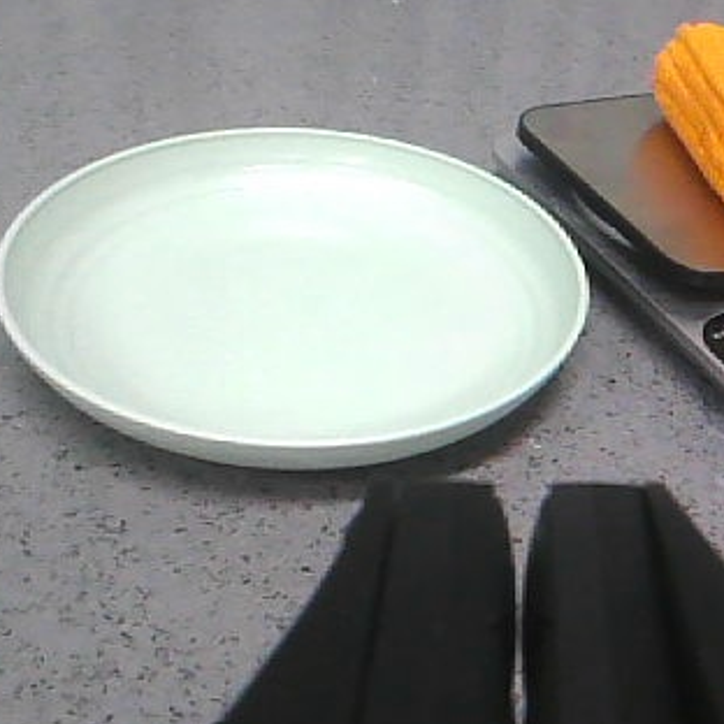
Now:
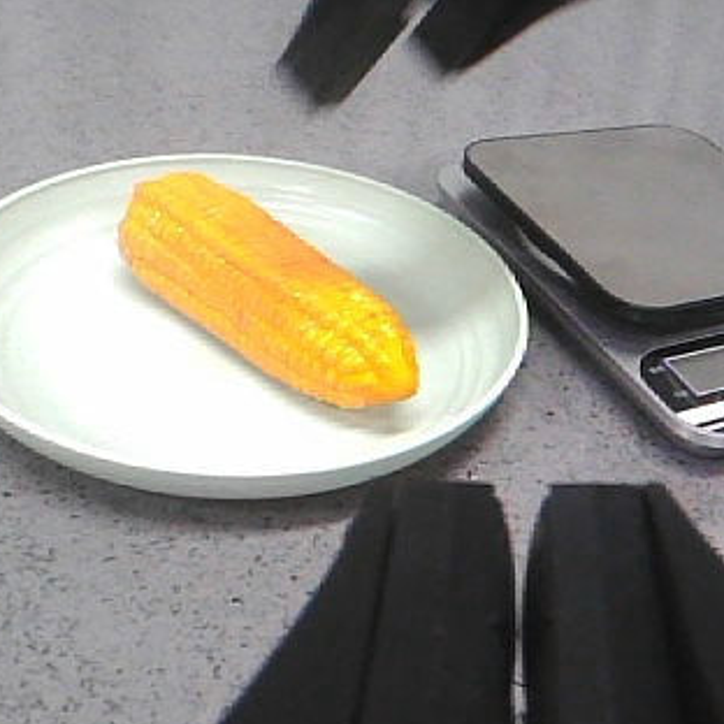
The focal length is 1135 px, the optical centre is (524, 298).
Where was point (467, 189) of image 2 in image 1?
[523, 156]
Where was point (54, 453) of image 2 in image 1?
[123, 426]
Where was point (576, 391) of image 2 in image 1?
[638, 357]
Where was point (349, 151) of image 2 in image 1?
[404, 122]
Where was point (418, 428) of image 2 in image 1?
[480, 397]
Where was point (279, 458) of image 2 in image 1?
[343, 429]
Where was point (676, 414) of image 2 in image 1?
out of view
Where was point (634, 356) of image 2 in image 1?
[696, 321]
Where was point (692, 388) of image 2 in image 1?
out of view
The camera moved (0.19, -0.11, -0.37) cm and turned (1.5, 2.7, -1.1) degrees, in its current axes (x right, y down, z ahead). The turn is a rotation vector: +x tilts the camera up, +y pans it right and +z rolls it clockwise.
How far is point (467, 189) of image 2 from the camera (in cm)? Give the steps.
Match in image 1: (523, 156)
Lens distortion: small
Without the rotation = (523, 156) rotated by (-1.5, -2.7, 1.1) degrees = (472, 185)
Disparity in x = 472 − 467 = 5 px, too small to triangulate
Depth by eye ≈ 51.1 cm
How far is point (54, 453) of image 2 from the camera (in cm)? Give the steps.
Match in image 1: (123, 426)
Lens distortion: small
Without the rotation = (123, 426) rotated by (-1.5, -2.7, 1.1) degrees = (58, 450)
Disparity in x = 58 − 54 = 4 px, too small to triangulate
Depth by eye ≈ 32.1 cm
